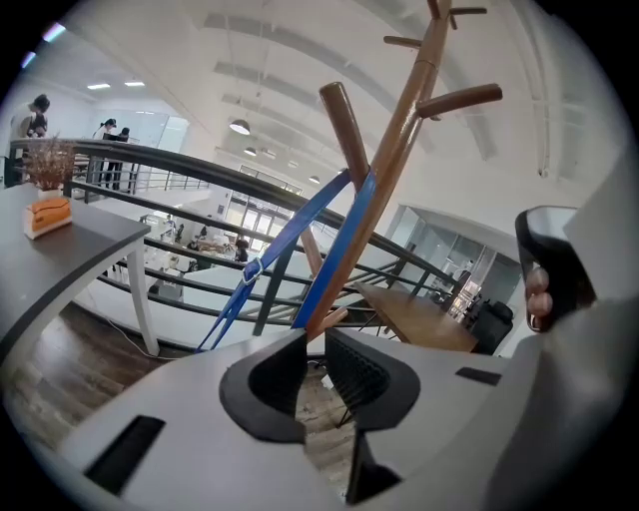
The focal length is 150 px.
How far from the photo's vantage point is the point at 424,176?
120.57 inches

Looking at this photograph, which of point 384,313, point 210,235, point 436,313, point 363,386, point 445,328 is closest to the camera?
point 363,386

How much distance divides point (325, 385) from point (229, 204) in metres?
7.175

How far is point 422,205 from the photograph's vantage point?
3.106 m

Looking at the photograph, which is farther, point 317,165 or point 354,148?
point 317,165

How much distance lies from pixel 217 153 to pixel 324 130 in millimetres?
4269

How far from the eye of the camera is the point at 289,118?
3638mm

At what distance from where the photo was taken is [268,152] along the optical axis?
5177mm

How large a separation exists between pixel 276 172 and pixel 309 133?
7.520ft

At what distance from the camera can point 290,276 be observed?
794 mm

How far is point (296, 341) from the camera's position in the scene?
8.7 cm

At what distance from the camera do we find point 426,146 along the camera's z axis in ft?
8.797

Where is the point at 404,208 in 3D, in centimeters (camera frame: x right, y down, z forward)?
(268.0, -140.0, 403.4)

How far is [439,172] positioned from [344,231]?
4354mm

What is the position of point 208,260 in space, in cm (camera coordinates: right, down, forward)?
(-50.4, 3.0, 61.9)

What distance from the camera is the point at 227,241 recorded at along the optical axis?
6.170m

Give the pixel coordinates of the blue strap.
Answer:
(339,243)

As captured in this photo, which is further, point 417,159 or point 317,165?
point 317,165
